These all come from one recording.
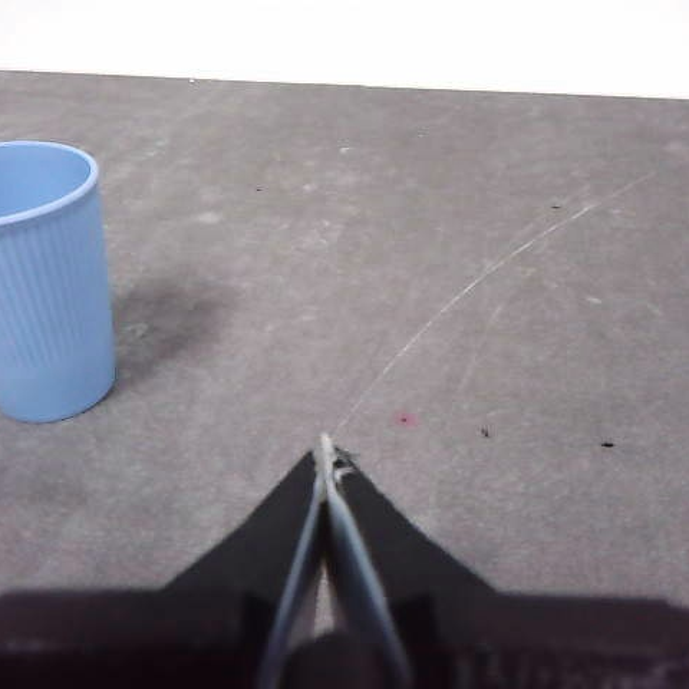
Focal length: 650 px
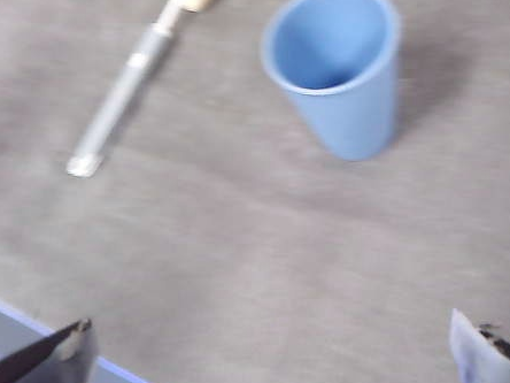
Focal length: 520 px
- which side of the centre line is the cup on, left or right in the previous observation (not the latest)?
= left
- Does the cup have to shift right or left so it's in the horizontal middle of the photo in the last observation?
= left
